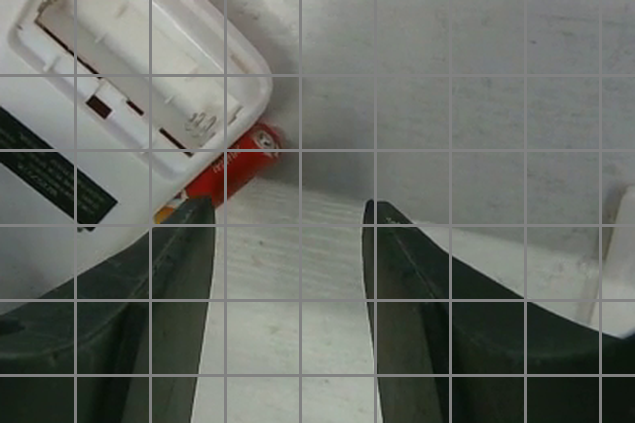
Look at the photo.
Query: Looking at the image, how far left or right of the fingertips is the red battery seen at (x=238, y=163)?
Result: left: 0.4 inches
